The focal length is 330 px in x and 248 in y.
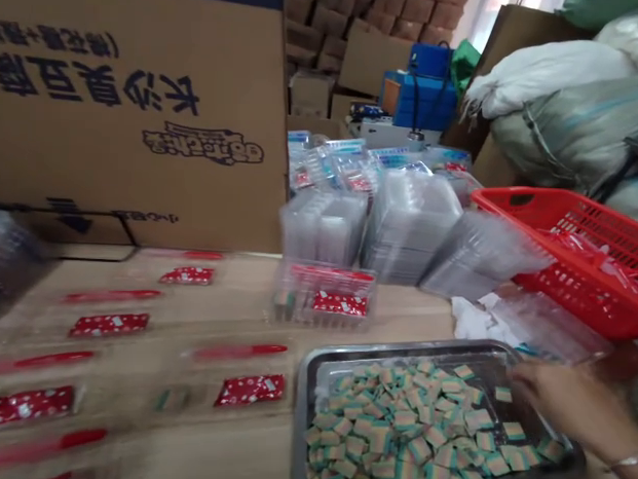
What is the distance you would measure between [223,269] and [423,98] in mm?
1419

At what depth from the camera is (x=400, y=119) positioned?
155.9cm

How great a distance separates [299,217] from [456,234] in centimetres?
24.5

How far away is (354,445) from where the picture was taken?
323mm

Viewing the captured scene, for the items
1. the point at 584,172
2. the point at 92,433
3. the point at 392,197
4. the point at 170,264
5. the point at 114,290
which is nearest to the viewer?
the point at 92,433

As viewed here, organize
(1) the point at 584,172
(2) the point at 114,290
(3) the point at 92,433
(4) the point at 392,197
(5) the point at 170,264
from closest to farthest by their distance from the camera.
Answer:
(3) the point at 92,433 → (4) the point at 392,197 → (2) the point at 114,290 → (5) the point at 170,264 → (1) the point at 584,172

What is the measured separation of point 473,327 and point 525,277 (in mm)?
193

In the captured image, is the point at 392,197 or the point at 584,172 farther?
the point at 584,172

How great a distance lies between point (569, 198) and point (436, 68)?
3.815ft

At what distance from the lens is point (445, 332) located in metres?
0.51

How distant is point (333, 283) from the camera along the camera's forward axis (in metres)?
0.48

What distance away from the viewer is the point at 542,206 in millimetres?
708

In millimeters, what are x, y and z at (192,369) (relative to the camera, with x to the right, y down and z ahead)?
(-145, 203, 412)

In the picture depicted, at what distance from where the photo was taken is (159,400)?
37.5cm

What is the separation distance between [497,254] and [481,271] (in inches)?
2.44

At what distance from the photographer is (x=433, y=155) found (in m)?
0.89

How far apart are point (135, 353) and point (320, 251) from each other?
0.931 feet

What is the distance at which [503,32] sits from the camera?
3.405 ft

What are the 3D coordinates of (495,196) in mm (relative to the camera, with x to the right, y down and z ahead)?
(373, -122, 639)

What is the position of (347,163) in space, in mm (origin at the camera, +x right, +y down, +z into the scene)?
(78, -259, 849)

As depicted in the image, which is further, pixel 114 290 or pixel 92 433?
pixel 114 290

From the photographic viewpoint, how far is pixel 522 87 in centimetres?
92.0
